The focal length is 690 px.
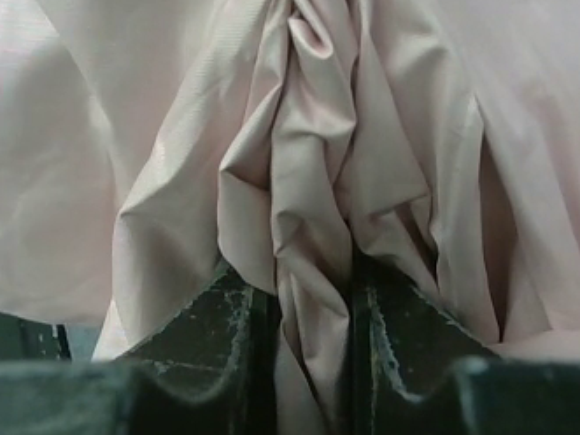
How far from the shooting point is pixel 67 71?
0.438 feet

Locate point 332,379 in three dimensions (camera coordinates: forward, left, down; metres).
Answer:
(0.100, -0.006, 0.023)

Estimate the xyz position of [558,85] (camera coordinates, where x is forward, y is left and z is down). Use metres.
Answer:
(0.128, -0.052, -0.025)

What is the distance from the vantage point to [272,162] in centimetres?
10.0

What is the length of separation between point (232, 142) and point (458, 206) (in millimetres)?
35

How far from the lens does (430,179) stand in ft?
0.35

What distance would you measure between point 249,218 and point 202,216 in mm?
12

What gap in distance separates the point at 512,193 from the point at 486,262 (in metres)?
0.01

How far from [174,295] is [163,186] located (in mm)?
20

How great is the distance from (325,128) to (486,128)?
0.086 ft

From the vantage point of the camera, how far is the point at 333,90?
99 mm

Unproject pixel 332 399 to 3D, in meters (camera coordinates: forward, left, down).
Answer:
(0.101, -0.006, 0.026)

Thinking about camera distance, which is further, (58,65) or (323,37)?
(58,65)

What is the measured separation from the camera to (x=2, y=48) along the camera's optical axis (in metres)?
0.14

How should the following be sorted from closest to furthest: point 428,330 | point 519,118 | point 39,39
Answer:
point 428,330 < point 519,118 < point 39,39

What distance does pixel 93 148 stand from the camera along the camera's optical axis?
0.14 meters

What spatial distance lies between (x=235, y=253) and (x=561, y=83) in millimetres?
73

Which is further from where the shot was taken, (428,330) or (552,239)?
(552,239)

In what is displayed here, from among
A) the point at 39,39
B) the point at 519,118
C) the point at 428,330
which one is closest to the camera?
the point at 428,330

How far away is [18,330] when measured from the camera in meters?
0.39

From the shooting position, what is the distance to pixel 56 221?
146mm

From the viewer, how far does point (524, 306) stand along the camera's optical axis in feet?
0.38
